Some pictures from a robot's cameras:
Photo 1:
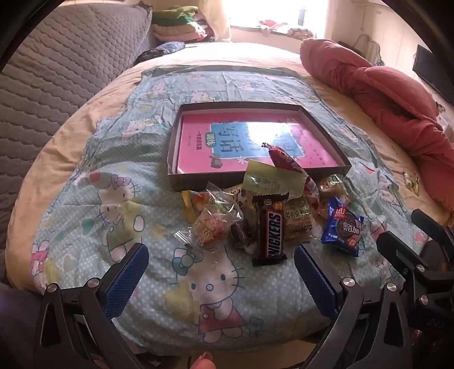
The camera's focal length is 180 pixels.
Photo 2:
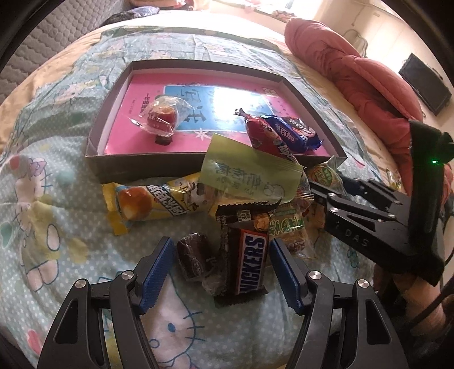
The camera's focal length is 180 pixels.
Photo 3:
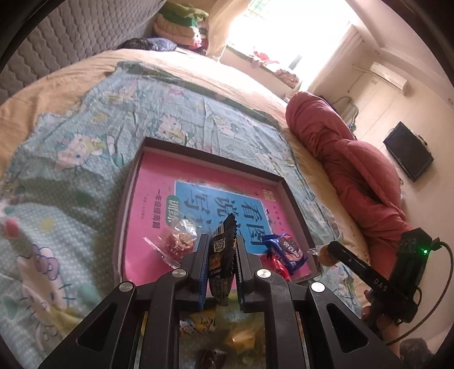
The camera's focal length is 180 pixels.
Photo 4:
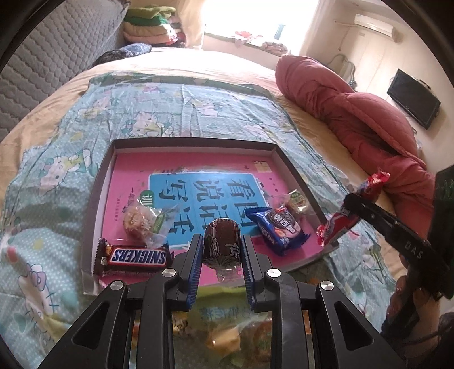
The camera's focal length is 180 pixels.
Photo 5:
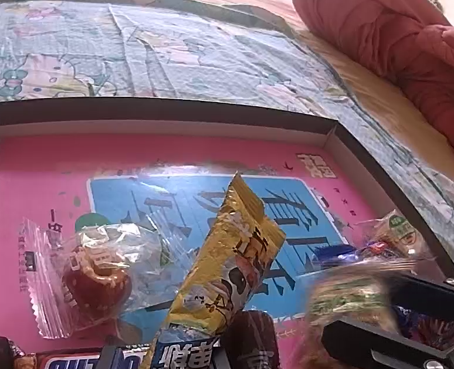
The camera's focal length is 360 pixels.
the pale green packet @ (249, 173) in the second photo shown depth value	0.134 metres.
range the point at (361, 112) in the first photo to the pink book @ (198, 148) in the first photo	0.721 metres.
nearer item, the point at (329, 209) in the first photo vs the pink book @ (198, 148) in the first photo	The point at (329, 209) in the first photo.
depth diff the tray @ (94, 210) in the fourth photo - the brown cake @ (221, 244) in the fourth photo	0.054 metres.
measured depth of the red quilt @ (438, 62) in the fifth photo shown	0.649 metres.
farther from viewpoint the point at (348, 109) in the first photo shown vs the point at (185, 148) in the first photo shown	The point at (348, 109) in the first photo shown.
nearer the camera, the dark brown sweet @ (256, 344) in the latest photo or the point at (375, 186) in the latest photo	The dark brown sweet @ (256, 344) in the latest photo.
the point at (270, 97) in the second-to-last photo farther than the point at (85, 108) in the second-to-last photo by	0.309 metres.
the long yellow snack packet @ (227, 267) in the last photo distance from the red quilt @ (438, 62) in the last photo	0.761 metres.
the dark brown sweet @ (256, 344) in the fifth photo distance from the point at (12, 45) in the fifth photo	0.381 metres.
